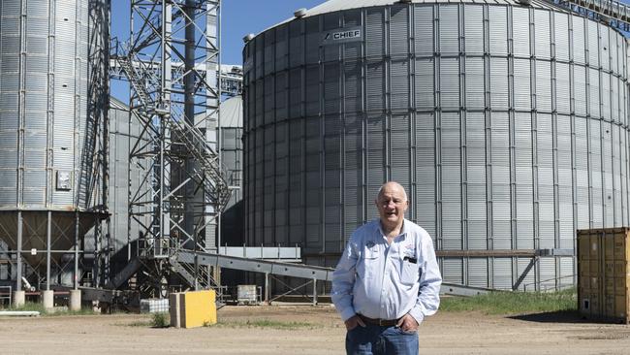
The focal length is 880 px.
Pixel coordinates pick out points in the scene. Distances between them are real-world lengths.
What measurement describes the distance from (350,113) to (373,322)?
155ft

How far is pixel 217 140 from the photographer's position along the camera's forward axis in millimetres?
55500

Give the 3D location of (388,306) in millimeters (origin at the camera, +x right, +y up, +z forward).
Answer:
(610, -1070, 7320)

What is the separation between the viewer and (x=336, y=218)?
54.7 metres

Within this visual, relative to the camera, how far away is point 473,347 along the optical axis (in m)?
22.6

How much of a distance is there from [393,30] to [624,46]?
715 inches

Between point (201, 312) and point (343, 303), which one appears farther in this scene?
point (201, 312)

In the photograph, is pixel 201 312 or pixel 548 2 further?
pixel 548 2

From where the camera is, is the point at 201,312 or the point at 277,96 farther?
the point at 277,96

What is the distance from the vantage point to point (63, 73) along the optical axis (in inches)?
1861

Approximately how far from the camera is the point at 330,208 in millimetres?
54938

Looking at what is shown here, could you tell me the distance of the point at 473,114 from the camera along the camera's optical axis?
53188 mm

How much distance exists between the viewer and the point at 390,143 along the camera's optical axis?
176ft

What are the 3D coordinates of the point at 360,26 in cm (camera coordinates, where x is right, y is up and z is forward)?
(281, 939, 5469)

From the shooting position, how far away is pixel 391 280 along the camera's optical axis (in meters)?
7.38

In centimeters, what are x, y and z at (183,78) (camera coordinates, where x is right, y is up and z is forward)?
(-796, 602, 5322)

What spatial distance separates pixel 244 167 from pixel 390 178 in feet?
45.2

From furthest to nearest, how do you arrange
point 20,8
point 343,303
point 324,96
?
point 324,96
point 20,8
point 343,303

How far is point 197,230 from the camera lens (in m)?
50.9

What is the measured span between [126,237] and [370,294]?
57667 millimetres

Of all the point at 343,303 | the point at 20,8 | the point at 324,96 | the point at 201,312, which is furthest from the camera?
the point at 324,96

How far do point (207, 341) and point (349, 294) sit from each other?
17.8m

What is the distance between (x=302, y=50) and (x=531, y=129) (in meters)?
15.3
